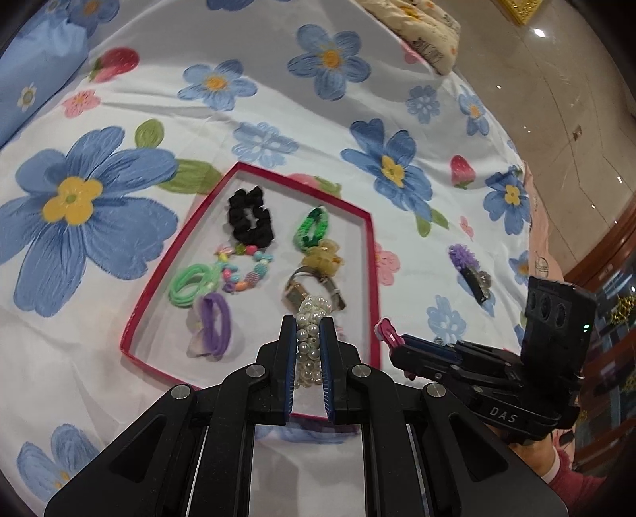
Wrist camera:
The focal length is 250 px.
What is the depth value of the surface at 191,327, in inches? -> Maybe 7.4 inches.
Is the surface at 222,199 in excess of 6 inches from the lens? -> yep
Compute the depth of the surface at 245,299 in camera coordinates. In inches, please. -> Somewhere near 9.0 inches.
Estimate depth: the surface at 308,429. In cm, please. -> It's roughly 16.9 centimeters from the lens.
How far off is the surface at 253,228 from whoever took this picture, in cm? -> The surface at 253,228 sits about 27.3 centimeters away.
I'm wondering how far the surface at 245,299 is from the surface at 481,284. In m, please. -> Best guess: 0.463 meters.
